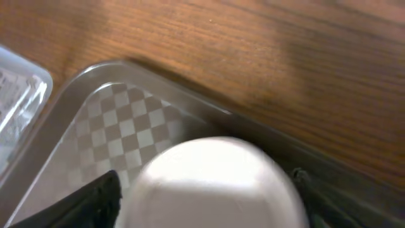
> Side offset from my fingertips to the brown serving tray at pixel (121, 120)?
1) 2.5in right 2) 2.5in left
2)
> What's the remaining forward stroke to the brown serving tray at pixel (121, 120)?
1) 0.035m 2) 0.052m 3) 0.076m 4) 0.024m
3)
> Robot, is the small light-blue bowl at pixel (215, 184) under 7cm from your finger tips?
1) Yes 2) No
1)
